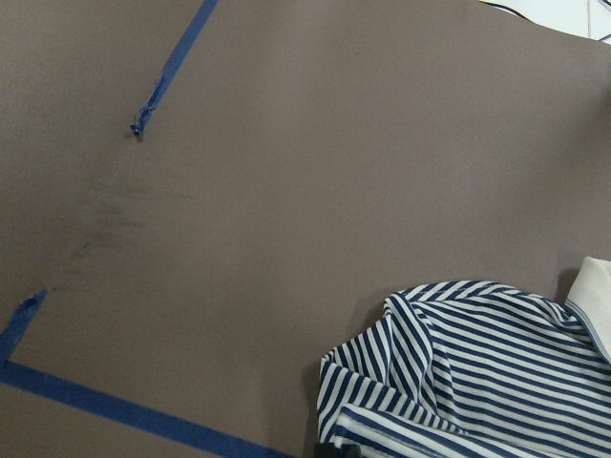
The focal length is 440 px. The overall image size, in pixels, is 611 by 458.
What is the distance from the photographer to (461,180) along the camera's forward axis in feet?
1.029

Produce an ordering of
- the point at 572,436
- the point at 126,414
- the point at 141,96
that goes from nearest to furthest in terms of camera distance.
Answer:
the point at 126,414 < the point at 572,436 < the point at 141,96

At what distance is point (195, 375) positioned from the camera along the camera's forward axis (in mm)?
231

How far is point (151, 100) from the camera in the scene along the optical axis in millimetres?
296

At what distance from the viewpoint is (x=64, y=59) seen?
298 mm

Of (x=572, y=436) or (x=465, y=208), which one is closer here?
(x=572, y=436)

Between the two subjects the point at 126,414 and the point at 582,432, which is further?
the point at 582,432

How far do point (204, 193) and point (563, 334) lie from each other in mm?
237

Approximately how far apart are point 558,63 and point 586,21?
0.303m

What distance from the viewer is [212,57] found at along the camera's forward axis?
1.051 ft

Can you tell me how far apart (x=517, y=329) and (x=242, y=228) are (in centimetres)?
17.8

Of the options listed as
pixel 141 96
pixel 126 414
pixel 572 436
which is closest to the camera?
pixel 126 414

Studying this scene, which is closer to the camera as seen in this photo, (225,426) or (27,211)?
(225,426)

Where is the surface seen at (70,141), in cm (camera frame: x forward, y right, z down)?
(27.4, -14.6, -5.6)

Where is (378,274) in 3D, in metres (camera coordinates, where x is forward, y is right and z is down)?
(0.273, 0.045, 0.026)

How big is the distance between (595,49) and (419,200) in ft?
0.845

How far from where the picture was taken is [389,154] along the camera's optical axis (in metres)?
0.312

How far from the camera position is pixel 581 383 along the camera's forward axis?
0.265 meters

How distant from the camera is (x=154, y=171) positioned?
0.275m

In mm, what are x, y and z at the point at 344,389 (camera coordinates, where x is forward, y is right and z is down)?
(227, 19, 81)

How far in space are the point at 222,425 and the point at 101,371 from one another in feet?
0.220

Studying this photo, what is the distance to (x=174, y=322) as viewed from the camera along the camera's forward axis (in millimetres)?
240

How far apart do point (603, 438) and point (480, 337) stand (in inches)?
3.48
